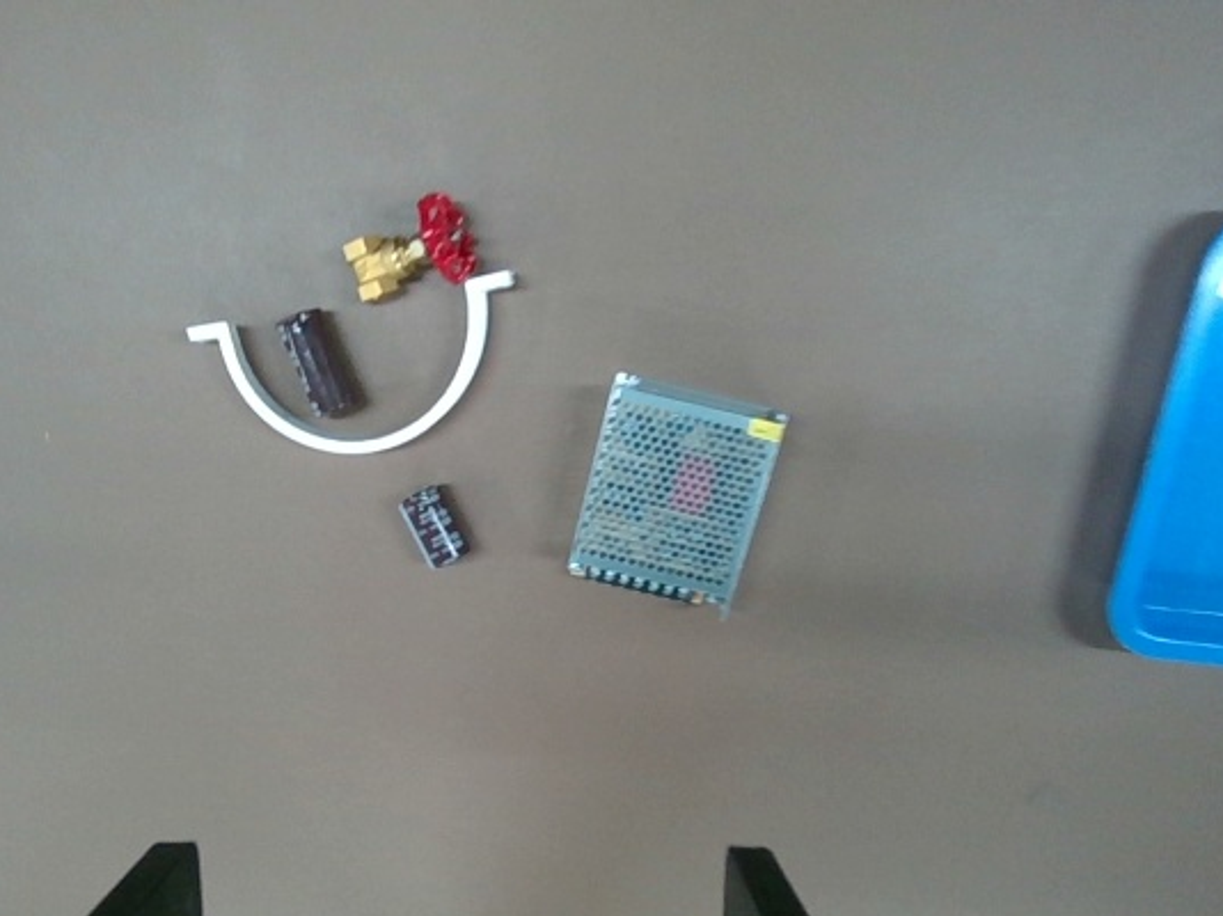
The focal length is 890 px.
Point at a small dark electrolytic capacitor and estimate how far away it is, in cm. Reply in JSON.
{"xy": [310, 337], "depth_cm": 52.8}
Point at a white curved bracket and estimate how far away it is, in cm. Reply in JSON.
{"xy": [223, 333], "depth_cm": 53.1}
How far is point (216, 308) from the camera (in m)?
0.551
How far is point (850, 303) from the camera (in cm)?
52.6
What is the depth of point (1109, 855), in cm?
60.8
